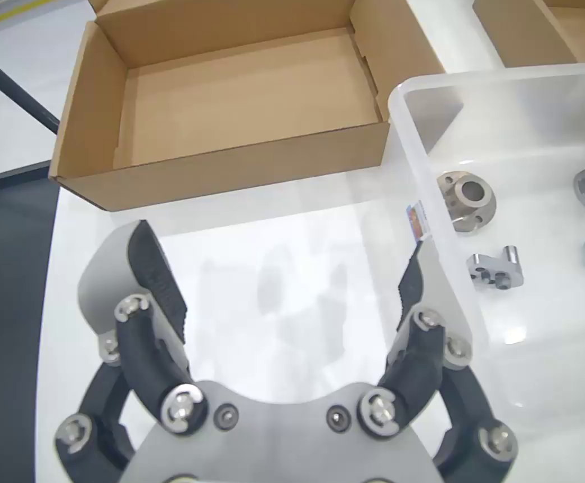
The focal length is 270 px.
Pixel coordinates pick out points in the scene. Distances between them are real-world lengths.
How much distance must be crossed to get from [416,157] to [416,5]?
31.2 cm

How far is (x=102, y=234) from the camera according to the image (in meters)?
0.251

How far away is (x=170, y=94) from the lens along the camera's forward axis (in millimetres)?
298

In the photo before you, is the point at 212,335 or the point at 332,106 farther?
the point at 332,106

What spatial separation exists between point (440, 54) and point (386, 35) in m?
0.095

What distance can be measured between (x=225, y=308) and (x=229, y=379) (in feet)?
0.183

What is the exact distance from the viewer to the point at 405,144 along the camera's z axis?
0.535ft

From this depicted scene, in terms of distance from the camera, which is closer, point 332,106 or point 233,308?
point 233,308

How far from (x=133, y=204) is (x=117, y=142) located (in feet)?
0.292

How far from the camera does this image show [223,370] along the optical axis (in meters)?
0.216

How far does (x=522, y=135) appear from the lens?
0.772ft

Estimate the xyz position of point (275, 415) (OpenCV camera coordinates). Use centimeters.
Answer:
(-0.4, 4.0, 6.2)

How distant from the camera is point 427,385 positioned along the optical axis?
0.071 metres

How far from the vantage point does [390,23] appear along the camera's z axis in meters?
0.244

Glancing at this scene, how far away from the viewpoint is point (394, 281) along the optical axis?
0.748 feet

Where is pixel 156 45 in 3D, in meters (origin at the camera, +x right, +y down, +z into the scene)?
(-0.162, -0.235, 0.291)

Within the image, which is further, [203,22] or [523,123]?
[203,22]

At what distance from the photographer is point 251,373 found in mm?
214

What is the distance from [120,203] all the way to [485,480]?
0.961 feet

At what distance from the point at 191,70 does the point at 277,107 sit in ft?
0.410

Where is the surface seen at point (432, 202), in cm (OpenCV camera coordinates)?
(7.8, -2.1, 15.4)
